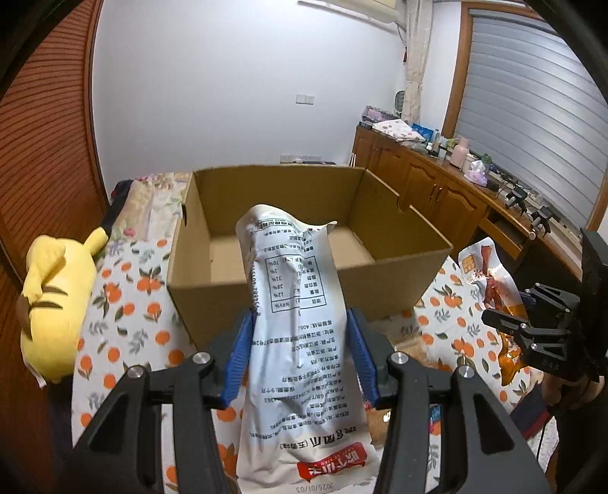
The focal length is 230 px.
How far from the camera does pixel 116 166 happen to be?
1496 millimetres

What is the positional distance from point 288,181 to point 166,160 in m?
1.887

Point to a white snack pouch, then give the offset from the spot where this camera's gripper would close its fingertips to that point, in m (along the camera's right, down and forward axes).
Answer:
(296, 312), offset (-0.002, -0.006, -0.020)

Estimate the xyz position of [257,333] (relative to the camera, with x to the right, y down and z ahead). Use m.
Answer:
(-0.022, 0.039, 0.106)

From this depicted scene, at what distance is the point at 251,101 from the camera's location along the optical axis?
5.358 feet

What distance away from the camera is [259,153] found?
198.7 centimetres

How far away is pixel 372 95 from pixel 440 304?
2.308 meters

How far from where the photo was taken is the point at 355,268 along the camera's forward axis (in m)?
0.193

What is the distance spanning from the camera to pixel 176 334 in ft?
0.794

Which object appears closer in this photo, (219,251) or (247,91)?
(219,251)

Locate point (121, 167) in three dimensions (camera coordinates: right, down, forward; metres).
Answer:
(-1.619, -0.760, 1.527)

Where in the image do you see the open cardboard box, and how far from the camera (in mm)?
[218, 304], 173 mm

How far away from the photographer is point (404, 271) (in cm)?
22.9

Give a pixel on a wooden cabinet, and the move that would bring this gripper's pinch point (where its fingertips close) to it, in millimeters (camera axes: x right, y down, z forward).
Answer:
(426,179), offset (875, -553, 1301)

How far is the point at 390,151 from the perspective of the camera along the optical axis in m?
1.729

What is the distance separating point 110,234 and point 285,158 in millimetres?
1815

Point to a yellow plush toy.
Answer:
(57, 300)

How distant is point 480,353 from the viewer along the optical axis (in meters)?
0.261

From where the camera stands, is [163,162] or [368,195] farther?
[163,162]

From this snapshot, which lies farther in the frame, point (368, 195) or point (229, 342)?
point (368, 195)

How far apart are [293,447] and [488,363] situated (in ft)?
1.156
